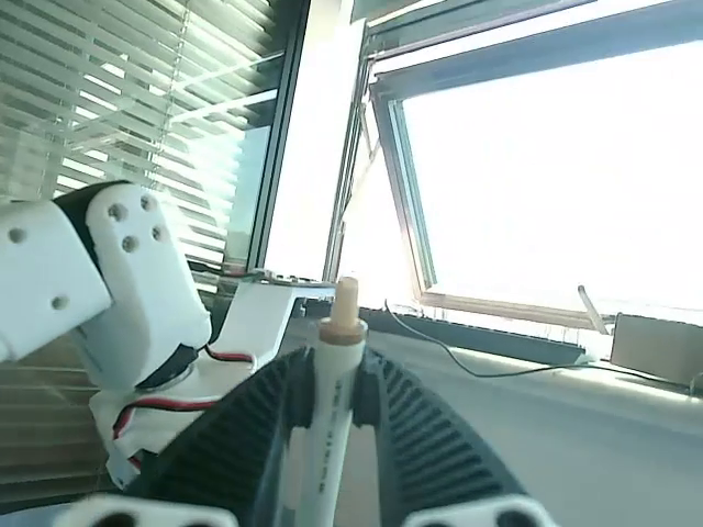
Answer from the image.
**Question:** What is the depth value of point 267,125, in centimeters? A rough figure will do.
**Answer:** About 84 centimeters

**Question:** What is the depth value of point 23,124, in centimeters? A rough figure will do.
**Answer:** About 62 centimeters

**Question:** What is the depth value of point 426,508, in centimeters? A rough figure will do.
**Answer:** About 8 centimeters

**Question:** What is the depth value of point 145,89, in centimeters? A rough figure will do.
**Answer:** About 72 centimeters

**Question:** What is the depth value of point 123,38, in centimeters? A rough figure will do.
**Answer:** About 69 centimeters

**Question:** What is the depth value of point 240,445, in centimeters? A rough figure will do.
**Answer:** About 9 centimeters

